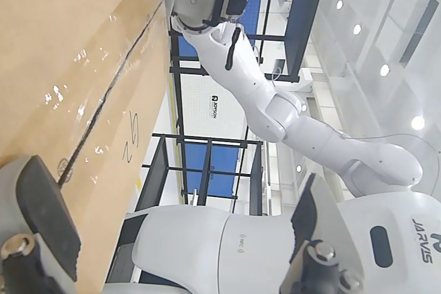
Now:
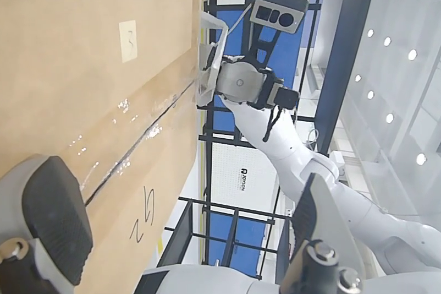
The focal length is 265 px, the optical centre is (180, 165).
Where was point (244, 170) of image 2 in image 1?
[215, 98]
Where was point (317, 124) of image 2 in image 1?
[287, 43]
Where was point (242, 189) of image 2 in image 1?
[214, 116]
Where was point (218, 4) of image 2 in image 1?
out of view
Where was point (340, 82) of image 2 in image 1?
out of view
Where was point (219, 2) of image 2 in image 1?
out of view
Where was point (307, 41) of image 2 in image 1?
out of view
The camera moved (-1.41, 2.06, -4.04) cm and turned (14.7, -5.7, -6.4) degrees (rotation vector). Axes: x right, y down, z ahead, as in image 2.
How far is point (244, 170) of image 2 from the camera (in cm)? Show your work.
Same point in image 1: (215, 98)
Lens distortion: small
With the camera's turn undone = (215, 98) rotated by (-14.7, 5.7, 6.4) degrees = (244, 172)
Disparity in y = 172 - 170 = 2 px, too small to triangulate
Depth by eye: about 356.3 cm
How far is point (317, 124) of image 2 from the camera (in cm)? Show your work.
Same point in image 1: (287, 43)
Lens distortion: small
With the camera's turn undone = (287, 43) rotated by (-14.7, 5.7, 6.4) degrees = (319, 128)
Disparity in y = 128 - 124 = 4 px, too small to triangulate
Depth by eye: about 114.2 cm
